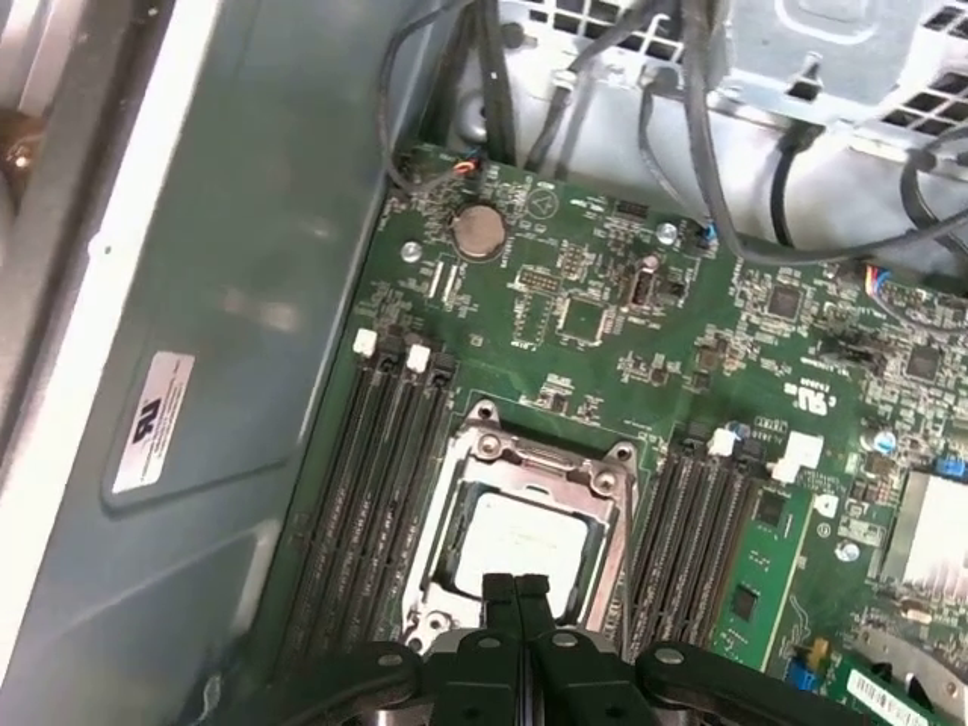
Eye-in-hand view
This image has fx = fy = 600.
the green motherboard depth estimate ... 24 centimetres.
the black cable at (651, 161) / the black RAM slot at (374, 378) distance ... 15 centimetres.
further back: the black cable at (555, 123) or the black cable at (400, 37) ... The black cable at (555, 123).
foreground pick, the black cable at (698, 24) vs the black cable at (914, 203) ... The black cable at (698, 24).
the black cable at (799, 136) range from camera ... 24 centimetres.
